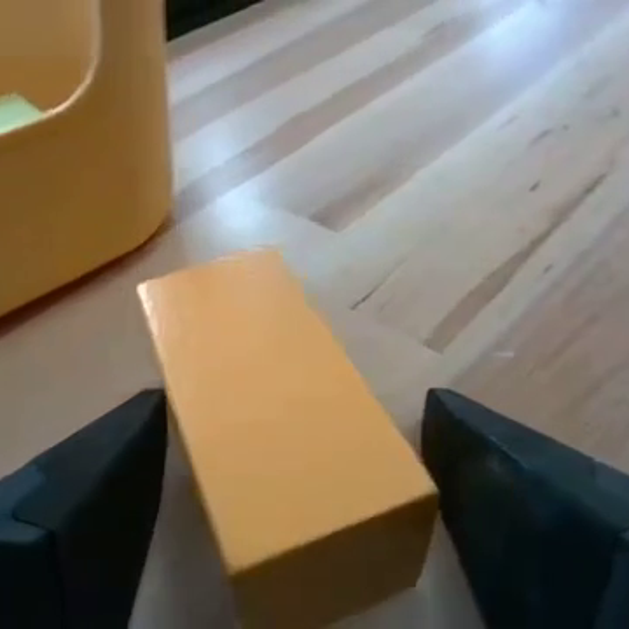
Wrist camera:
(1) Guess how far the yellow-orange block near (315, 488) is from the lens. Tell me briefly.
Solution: It's about 2.9 inches away.
